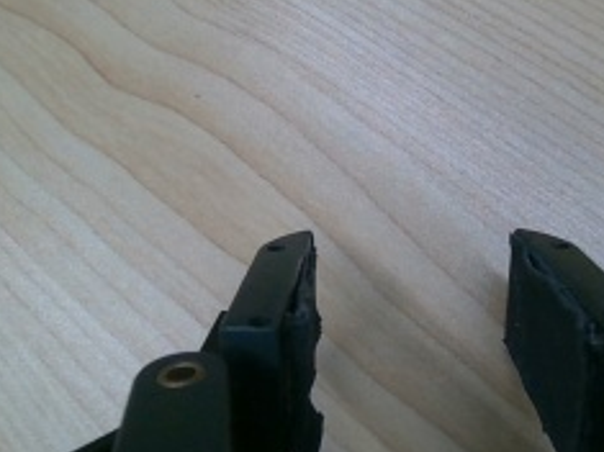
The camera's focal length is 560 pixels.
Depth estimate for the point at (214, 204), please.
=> 13.1 centimetres
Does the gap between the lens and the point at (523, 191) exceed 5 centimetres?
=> yes
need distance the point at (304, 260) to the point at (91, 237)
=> 6.8 centimetres
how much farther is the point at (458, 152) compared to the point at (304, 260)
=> 3.5 centimetres
